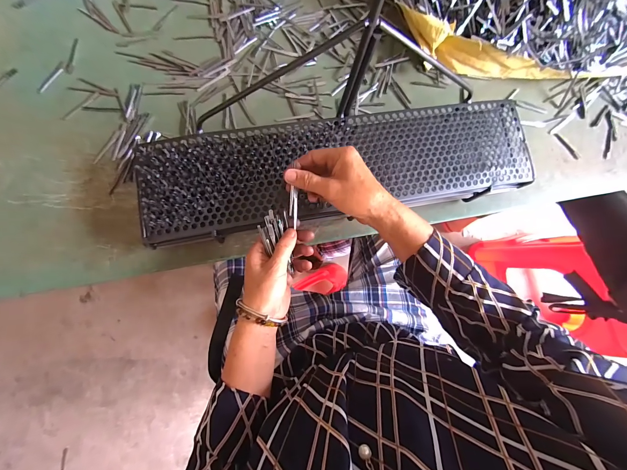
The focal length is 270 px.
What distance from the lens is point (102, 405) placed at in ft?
3.175

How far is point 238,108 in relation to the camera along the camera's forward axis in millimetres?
480

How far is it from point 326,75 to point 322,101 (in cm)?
6.1

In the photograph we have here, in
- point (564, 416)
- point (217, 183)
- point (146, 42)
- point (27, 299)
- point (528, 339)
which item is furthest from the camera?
point (27, 299)

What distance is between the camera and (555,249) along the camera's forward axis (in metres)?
0.824

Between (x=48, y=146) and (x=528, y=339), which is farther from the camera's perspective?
(x=48, y=146)

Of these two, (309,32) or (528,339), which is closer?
(528,339)

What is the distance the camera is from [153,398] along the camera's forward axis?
0.952 metres

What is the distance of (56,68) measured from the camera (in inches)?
17.94

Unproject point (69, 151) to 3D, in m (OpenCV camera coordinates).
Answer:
(-0.387, -0.132, 0.434)

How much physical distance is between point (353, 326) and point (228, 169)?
30.4cm

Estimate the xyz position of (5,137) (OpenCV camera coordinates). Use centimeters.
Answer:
(-47.9, -15.2, 42.6)

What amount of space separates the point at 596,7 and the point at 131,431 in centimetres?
164.2

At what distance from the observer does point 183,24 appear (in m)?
0.496

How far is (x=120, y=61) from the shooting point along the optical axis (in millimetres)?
470

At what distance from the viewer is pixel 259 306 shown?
1.016 ft

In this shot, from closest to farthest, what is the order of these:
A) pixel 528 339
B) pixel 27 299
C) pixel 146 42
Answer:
pixel 528 339, pixel 146 42, pixel 27 299

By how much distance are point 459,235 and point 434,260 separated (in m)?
0.977

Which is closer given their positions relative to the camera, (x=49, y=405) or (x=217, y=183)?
(x=217, y=183)

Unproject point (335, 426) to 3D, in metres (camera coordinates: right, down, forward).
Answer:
(0.019, 0.167, 0.238)

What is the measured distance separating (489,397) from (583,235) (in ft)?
2.320

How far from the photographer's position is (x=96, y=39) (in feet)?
1.539

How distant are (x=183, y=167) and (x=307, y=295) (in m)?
0.302
